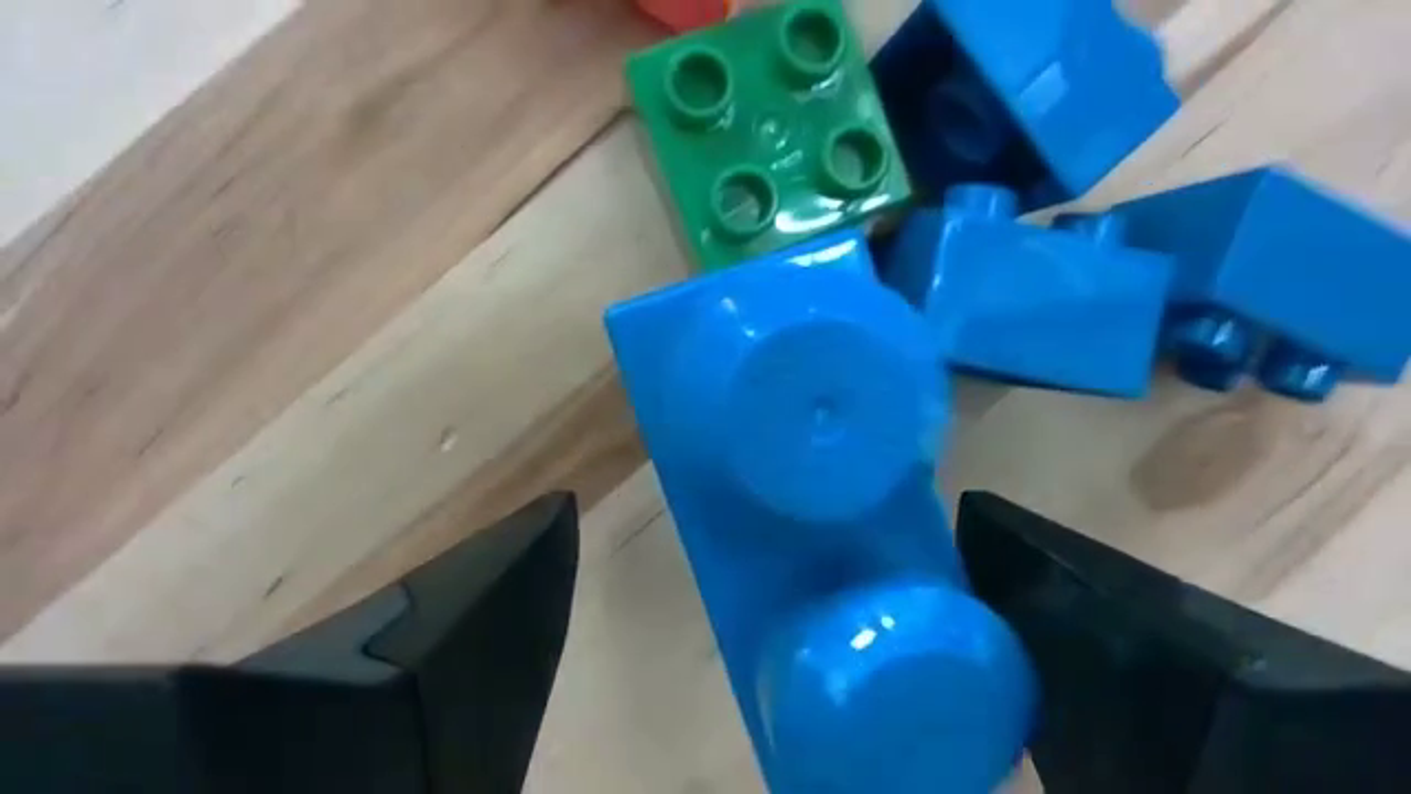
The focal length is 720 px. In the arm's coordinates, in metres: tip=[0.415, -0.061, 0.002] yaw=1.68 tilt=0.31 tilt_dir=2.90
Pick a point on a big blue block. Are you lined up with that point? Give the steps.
Big blue block: pixel (805, 497)
Going straight down, the gripper lands at: (776, 527)
Error right in the image ≈ -0.006 m (measured in the arm's xy plane; from this camera angle, the point appears right of the landing spot)
Error up in the image ≈ 0.014 m
Image right, in the arm's axes = (cos(yaw), sin(yaw)) = (cos(1.68), sin(1.68)) = (-0.109, 0.994)
Image up, in the arm's axes = (-sin(yaw), cos(yaw)) = (-0.994, -0.109)
Move = error right * image right + error up * image up = -0.006 * (-0.109, 0.994) + 0.014 * (-0.994, -0.109) = (-0.013, -0.007) m
New position = tip + move = (0.415, -0.061) + (-0.013, -0.007) = (0.402, -0.068) m
Length of the move = sqrt((-0.013)^2 + (-0.007)^2) = 0.015 m
Lined up (within 0.02 m)? 0.015 < 0.02, so yes
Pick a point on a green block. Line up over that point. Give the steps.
Green block: pixel (766, 120)
Going straight down, the gripper lands at: (776, 527)
Error right in the image ≈ -0.005 m
Error up in the image ≈ 0.056 m
Image right, in the arm's axes = (cos(yaw), sin(yaw)) = (cos(1.68), sin(1.68)) = (-0.109, 0.994)
Image up, in the arm's axes = (-sin(yaw), cos(yaw)) = (-0.994, -0.109)
Move = error right * image right + error up * image up = -0.005 * (-0.109, 0.994) + 0.056 * (-0.994, -0.109) = (-0.055, -0.011) m
New position = tip + move = (0.415, -0.061) + (-0.055, -0.011) = (0.360, -0.072) m
Length of the move = sqrt((-0.055)^2 + (-0.011)^2) = 0.056 m
Lined up already (within 0.02 m)? 0.056 >= 0.02, so no
